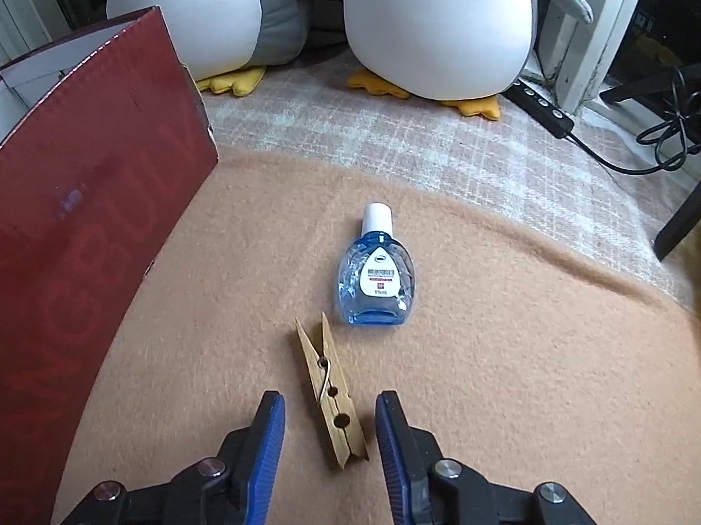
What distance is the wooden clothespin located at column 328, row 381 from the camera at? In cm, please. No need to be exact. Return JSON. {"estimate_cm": 13}
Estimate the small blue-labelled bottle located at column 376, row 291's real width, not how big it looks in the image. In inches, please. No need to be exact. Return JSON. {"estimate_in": 1}
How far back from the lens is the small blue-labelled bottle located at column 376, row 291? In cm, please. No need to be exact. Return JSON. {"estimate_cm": 13}
